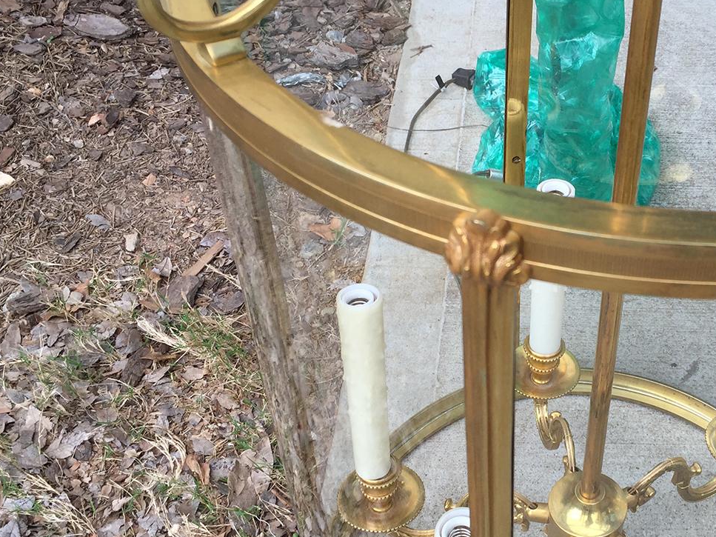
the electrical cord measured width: 0.6 cm
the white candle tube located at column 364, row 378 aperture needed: 2.7 cm
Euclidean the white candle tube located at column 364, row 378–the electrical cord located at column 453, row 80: 65.0 cm
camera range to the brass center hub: 106.9 cm
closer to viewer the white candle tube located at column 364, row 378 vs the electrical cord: the white candle tube
